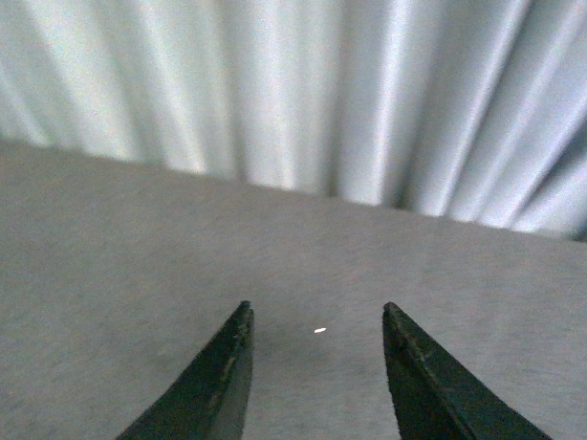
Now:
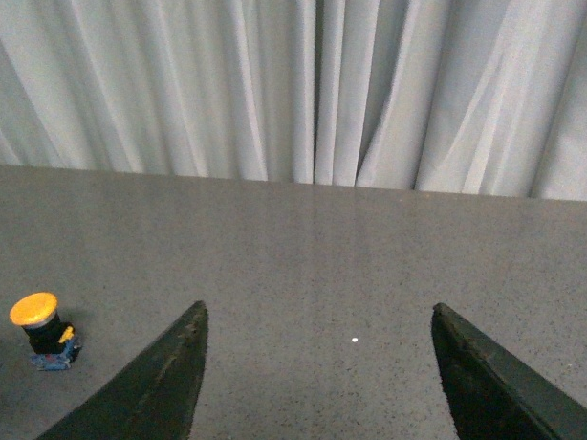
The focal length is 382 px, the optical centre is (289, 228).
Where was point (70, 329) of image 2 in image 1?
out of view
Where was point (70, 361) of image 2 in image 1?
out of view
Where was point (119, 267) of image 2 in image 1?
hidden
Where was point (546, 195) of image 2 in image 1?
out of view
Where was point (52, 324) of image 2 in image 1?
out of view
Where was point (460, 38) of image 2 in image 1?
out of view
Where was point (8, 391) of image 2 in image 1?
out of view
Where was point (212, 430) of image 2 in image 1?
out of view
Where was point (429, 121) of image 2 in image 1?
out of view
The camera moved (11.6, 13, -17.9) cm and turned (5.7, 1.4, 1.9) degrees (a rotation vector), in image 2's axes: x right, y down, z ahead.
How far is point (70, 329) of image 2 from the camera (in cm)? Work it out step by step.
Same point in image 1: out of view, so can't triangulate
Estimated depth ≈ 35.9 cm
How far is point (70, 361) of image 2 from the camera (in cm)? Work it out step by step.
Same point in image 1: out of view, so can't triangulate
Estimated depth ≈ 36.8 cm
